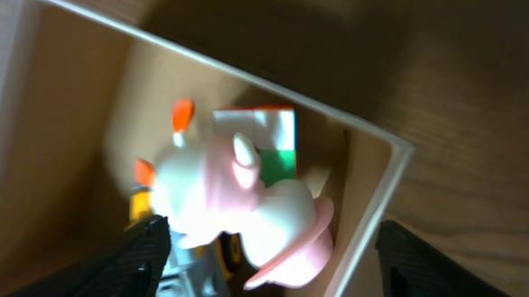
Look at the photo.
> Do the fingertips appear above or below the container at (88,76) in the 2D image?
below
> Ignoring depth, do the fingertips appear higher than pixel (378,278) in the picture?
yes
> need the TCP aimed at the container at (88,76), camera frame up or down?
up
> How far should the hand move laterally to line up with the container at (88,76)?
left by 117 millimetres
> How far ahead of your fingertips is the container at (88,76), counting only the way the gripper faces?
111 millimetres
